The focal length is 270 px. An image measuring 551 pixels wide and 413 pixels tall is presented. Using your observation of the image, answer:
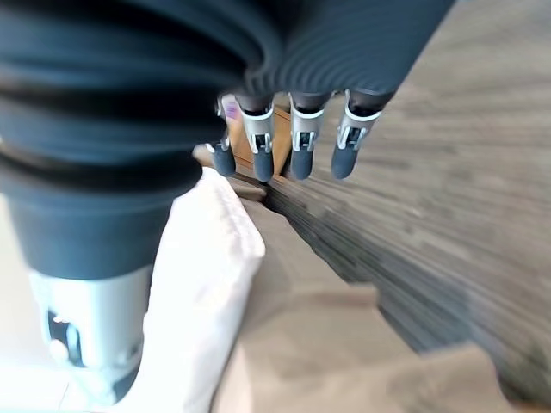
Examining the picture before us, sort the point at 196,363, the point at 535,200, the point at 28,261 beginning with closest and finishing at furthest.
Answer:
the point at 28,261
the point at 196,363
the point at 535,200

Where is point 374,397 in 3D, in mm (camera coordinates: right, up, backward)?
(129, -205, -313)

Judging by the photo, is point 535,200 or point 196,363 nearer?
point 196,363

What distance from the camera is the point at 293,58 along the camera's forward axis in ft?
0.228

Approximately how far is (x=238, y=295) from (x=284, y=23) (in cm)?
40.3

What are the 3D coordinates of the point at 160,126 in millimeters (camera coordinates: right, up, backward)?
(-22, 20, -58)

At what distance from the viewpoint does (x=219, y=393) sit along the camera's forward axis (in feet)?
1.294

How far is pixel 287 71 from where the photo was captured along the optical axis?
0.073m

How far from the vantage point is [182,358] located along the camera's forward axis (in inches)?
15.80

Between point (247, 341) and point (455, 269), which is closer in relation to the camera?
point (247, 341)

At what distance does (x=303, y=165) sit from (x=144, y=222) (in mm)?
120

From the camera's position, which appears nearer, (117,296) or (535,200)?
(117,296)

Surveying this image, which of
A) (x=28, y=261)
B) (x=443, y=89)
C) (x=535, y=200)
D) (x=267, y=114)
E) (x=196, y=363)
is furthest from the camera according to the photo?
(x=443, y=89)

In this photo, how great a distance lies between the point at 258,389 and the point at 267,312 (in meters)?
0.134

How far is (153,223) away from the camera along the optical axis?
7.8cm

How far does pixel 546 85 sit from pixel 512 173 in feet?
0.625

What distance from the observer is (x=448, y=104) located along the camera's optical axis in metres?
0.771

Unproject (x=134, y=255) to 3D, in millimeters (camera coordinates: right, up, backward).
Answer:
(-38, -11, -81)

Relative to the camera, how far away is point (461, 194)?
0.699 meters

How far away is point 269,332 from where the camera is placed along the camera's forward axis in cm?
42.2

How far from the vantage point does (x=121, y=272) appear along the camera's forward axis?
0.267 feet

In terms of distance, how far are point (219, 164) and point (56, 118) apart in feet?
0.390
